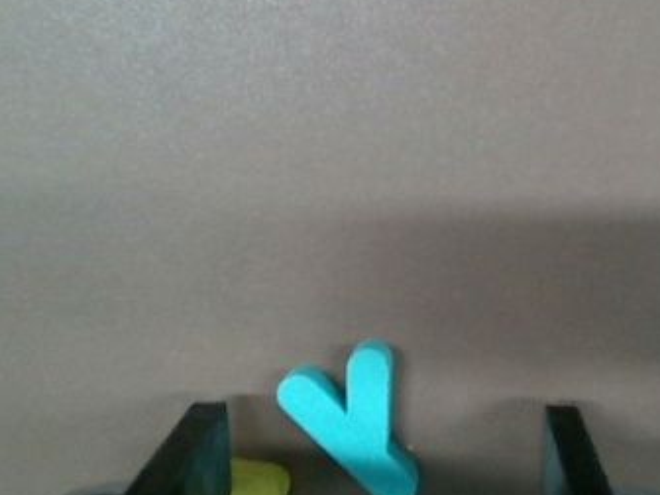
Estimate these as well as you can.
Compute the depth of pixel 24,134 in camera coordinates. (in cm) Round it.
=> Around 17 cm.
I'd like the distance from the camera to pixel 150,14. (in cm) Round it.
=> Close to 16 cm.
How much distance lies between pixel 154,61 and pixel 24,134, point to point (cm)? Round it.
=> About 3 cm, straight-line.
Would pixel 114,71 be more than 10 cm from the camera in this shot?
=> yes
